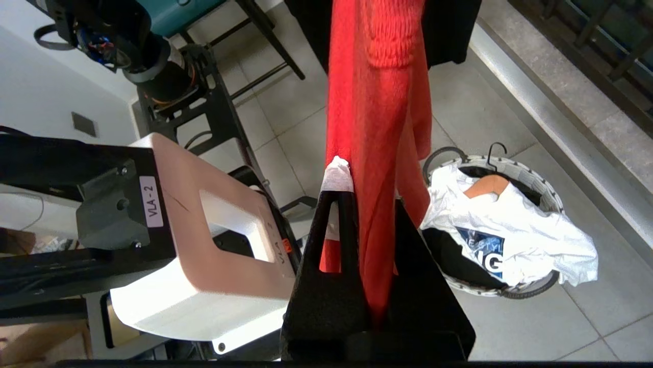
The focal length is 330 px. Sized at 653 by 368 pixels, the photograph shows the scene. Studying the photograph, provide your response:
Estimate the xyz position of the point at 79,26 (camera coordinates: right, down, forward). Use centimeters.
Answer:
(-28.8, -18.4, 38.1)

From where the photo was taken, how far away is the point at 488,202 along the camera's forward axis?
2.824ft

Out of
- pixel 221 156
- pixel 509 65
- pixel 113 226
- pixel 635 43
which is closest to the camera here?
pixel 113 226

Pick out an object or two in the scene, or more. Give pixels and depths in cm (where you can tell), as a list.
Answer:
- laundry basket (548, 191): 82.5 cm
- white T-shirt (510, 225): 81.7 cm
- garment (377, 102)

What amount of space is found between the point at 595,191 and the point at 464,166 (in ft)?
1.561

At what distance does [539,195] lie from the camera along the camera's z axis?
2.841 ft

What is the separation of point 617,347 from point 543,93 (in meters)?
0.768

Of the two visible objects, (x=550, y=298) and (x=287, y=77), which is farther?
(x=287, y=77)

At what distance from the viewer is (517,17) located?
1030 mm

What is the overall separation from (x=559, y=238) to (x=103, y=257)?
0.887 meters

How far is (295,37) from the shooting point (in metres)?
1.605

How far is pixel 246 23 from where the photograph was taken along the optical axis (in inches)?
65.45

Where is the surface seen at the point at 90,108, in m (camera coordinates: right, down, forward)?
(-1.031, -0.337, 1.431)

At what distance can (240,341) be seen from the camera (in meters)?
0.423

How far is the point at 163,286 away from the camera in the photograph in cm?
22.4

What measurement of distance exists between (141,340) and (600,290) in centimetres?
121.3

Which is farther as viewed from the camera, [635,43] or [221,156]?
[635,43]

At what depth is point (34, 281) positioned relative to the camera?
171mm
